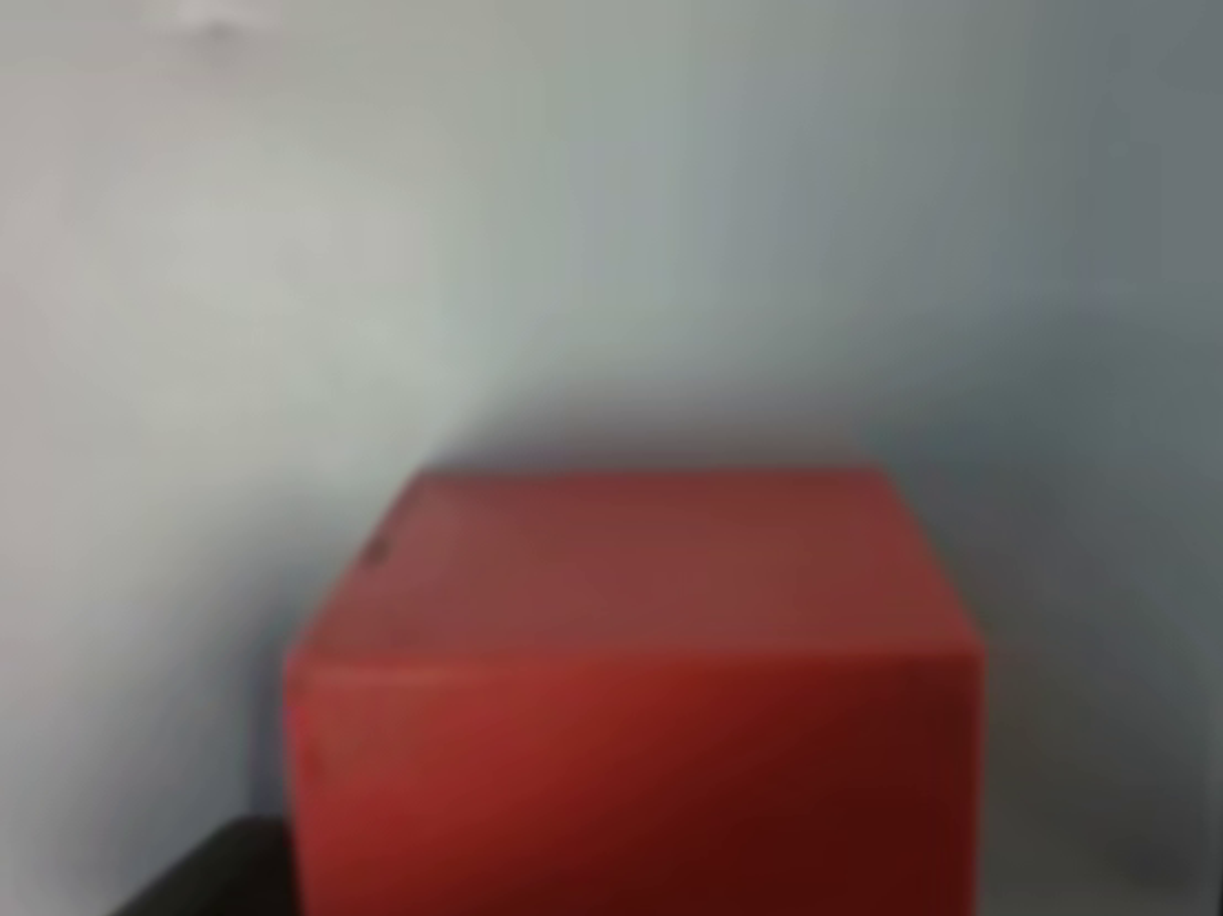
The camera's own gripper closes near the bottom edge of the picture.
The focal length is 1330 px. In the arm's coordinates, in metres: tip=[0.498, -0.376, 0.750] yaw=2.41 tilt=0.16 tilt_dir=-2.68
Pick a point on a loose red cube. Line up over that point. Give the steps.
Loose red cube: pixel (632, 753)
Spot straight below the gripper: (753, 879)
Gap right in the picture ~ -0.011 m
Gap up in the picture ~ 0.025 m
Picture right, in the arm's axes = (cos(yaw), sin(yaw)) = (cos(2.41), sin(2.41)) = (-0.744, 0.668)
Picture up, in the arm's axes = (-sin(yaw), cos(yaw)) = (-0.668, -0.744)
Move = gap right * picture right + gap up * picture up = -0.011 * (-0.744, 0.668) + 0.025 * (-0.668, -0.744) = (-0.009, -0.026) m
New position = tip + move = (0.498, -0.376) + (-0.009, -0.026) = (0.489, -0.402) m
Length of the move = sqrt((-0.009)**2 + (-0.026)**2) = 0.028 m
Lined up already (within 0.02 m)? 0.028 >= 0.02, so no
